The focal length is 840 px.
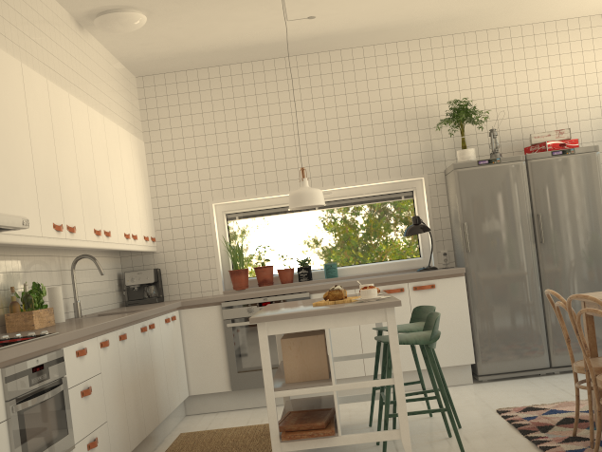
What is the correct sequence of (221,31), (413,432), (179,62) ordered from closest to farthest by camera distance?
1. (413,432)
2. (221,31)
3. (179,62)

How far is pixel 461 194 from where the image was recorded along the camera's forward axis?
22.1ft

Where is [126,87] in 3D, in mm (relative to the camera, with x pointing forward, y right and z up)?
(6932, -1433, 1130)

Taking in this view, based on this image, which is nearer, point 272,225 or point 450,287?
point 450,287

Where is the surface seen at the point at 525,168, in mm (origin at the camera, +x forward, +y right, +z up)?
(6717, 1771, 449)

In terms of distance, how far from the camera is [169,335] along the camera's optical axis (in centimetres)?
619

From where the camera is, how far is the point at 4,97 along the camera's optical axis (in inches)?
160

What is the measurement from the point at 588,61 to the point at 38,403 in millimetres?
5679

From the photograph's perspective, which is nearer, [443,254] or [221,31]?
[221,31]

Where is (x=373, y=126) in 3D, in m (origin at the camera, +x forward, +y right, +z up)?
(7.28, 0.62, 0.85)

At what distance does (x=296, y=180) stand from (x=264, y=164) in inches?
12.0

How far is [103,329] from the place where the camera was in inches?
171

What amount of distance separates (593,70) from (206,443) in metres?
4.50

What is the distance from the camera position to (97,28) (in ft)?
19.2

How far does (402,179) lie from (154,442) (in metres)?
3.13

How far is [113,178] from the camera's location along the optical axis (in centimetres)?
604

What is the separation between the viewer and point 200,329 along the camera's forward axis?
22.0 ft

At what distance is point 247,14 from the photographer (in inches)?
236

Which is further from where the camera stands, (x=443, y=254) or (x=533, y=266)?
(x=443, y=254)

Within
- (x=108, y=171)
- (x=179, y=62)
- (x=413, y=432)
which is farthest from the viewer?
(x=179, y=62)

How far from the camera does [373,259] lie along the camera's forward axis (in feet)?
24.3

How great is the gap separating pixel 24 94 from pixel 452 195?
3730 millimetres

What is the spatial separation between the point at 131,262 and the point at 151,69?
65.3 inches
